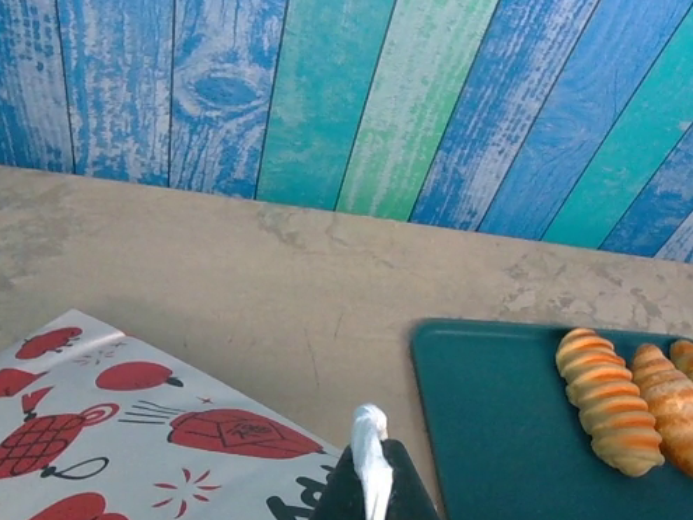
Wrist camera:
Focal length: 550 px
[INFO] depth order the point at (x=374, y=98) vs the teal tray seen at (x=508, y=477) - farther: The point at (x=374, y=98)
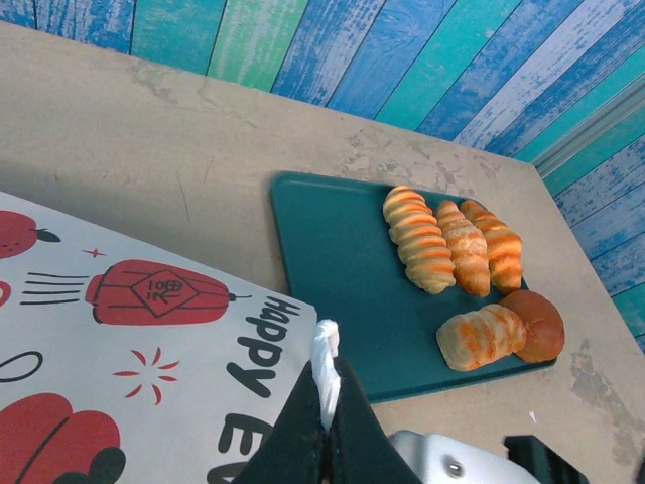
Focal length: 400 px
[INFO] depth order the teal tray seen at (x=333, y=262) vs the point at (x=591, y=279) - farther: The point at (x=591, y=279)
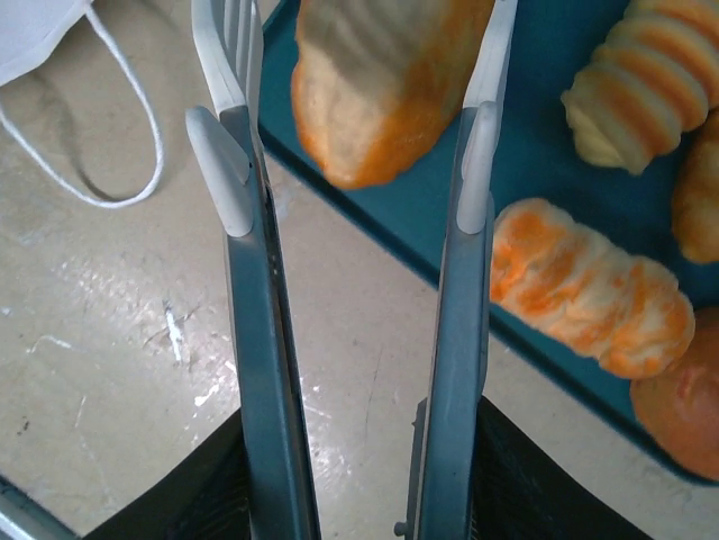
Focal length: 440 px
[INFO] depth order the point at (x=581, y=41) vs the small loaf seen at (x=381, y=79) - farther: The point at (x=581, y=41)
